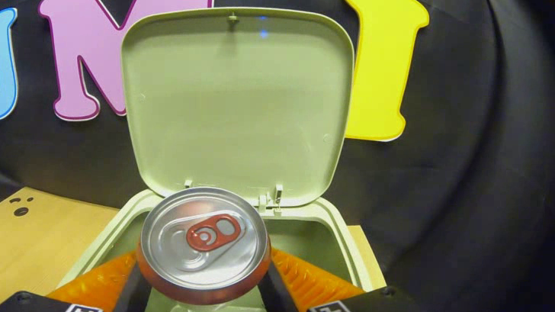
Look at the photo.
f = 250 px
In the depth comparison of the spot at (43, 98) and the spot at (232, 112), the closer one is the spot at (232, 112).
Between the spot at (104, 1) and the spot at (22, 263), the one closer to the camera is the spot at (104, 1).
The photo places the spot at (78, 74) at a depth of 29 centimetres.
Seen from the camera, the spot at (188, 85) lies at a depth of 19 centimetres.
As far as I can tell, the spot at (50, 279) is 28 centimetres from the camera.
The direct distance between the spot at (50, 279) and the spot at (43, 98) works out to 45 centimetres.
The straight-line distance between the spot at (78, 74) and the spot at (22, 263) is 52 centimetres.
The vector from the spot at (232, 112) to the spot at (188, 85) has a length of 5 centimetres.
